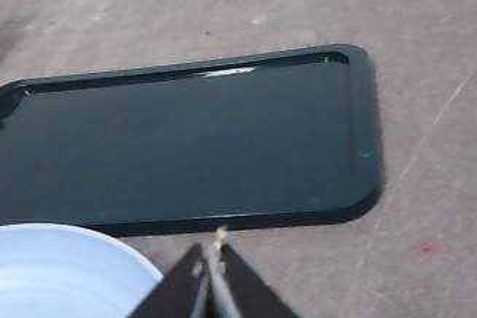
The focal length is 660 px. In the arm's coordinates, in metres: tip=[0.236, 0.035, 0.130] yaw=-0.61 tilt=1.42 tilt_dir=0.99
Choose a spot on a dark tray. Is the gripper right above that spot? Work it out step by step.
Dark tray: at (155, 145)
Where the gripper would land: below the image
Offset right in the image: about -0.051 m
Offset up in the image: about 0.237 m
Image right, in the arm's axes = (cos(yaw), sin(yaw)) = (cos(-0.61), sin(-0.61)) = (0.820, -0.573)
Image up, in the arm's axes = (-sin(yaw), cos(yaw)) = (0.573, 0.820)
Move = offset right * image right + offset up * image up = -0.051 * (0.820, -0.573) + 0.237 * (0.573, 0.820) = (0.094, 0.224) m
Target = tip + move = (0.236, 0.035) + (0.094, 0.224) = (0.330, 0.259) m
Length of the move = sqrt(0.094^2 + 0.224^2) = 0.243 m
Lined up (within 0.02 m)? 0.243 >= 0.02, so no
